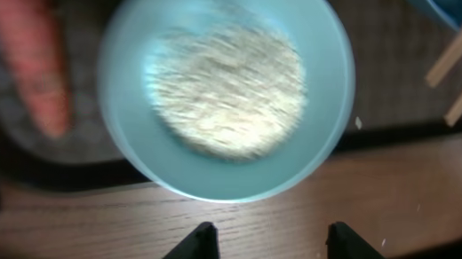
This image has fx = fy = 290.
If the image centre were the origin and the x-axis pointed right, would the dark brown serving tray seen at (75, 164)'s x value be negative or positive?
Negative

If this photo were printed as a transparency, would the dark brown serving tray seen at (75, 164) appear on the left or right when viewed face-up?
Left

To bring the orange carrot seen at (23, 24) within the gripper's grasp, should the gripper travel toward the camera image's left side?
Yes

